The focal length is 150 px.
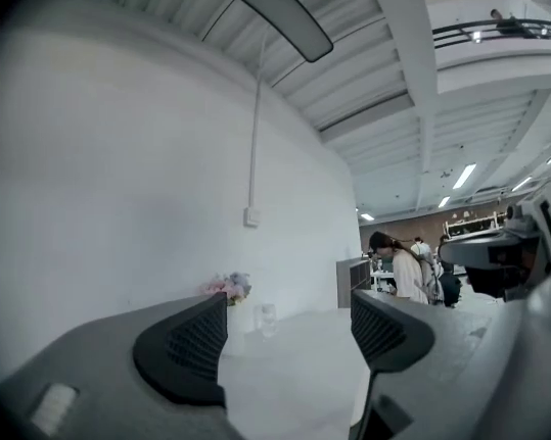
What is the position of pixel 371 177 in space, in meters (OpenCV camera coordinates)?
(1.998, -0.908, 2.792)

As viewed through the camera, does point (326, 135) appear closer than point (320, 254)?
No

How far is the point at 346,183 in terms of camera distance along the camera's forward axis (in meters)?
2.11

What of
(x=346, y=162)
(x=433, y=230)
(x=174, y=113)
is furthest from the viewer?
(x=433, y=230)

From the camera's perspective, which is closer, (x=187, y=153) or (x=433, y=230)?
(x=187, y=153)

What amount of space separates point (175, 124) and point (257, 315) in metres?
1.01

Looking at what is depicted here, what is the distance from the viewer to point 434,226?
3732 mm

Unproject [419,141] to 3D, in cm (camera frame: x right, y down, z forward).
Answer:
(213.8, -119.9, 158.1)

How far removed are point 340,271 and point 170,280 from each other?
4.547ft

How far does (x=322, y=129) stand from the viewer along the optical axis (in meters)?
1.68

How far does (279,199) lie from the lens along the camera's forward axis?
1.01m

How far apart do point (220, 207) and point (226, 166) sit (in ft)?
0.72

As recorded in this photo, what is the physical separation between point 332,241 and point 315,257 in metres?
0.38

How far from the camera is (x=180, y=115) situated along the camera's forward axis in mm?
599

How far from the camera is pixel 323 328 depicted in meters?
0.67

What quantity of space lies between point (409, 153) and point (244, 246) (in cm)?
291.0

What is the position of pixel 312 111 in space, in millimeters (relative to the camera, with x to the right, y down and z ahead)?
(381, -1195, 1447)

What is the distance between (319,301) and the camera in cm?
112.2

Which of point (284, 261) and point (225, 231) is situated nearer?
point (225, 231)

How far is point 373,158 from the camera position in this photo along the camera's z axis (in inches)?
86.14

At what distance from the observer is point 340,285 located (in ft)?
4.48

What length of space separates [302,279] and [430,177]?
11.493 ft

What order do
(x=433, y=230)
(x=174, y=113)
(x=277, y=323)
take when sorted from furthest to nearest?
1. (x=433, y=230)
2. (x=277, y=323)
3. (x=174, y=113)
